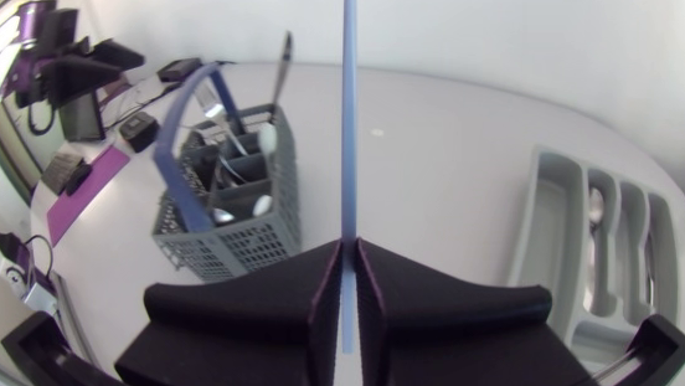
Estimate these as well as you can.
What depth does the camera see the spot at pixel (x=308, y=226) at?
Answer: 0.383 m
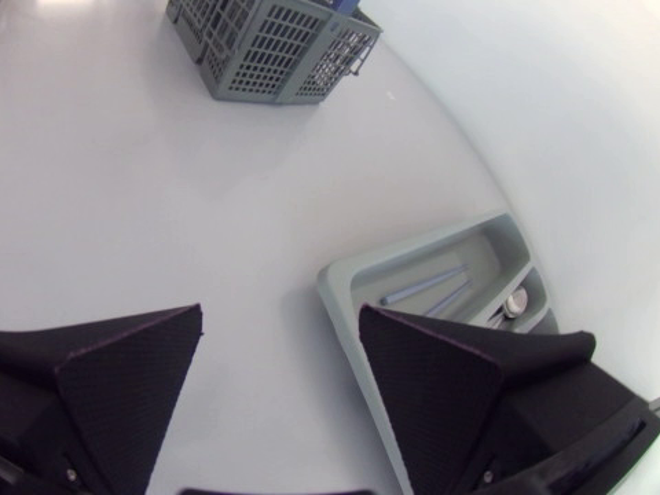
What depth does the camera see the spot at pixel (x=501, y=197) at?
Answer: 0.614 m
